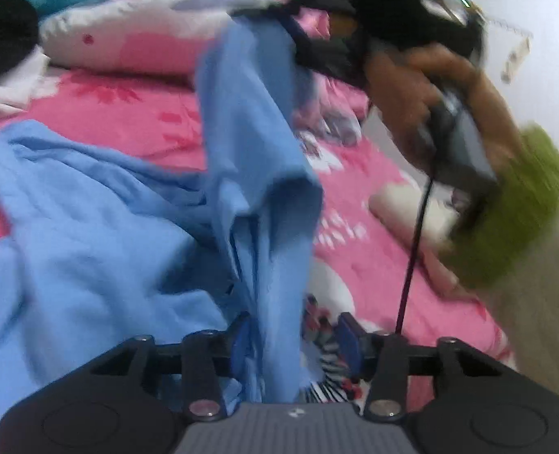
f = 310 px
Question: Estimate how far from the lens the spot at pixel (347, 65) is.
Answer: 18.7 cm

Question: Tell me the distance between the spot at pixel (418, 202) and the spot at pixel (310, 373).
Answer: 38.0 cm

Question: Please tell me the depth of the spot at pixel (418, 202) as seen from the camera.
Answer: 46.9 cm

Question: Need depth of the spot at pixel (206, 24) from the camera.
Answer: 46.9 cm

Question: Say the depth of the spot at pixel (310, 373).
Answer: 18.5 cm

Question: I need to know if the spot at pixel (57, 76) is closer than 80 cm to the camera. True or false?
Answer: True

